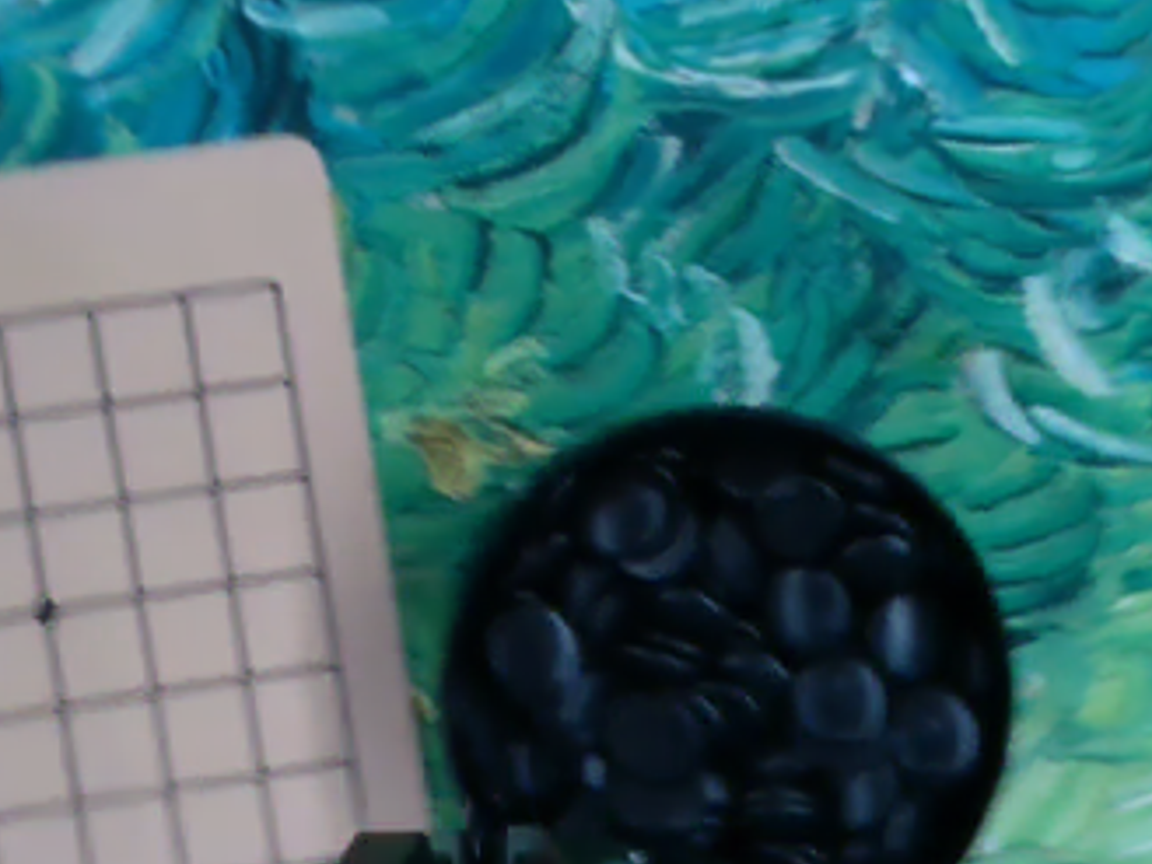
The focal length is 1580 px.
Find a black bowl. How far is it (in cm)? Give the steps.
Pixel: (726, 687)
Edges: (473, 571), (1005, 722)
Span in the image = sqrt((1005 - 473)^2 + (722 - 571)^2) = 553 px
Actual span: about 12.7 cm
Depth = focal length * actual span / span in the image = 1580 * 12.7 / 553 = 36.3 cm
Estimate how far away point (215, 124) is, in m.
0.39
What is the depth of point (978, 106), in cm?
39.9
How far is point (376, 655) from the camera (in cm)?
39.7
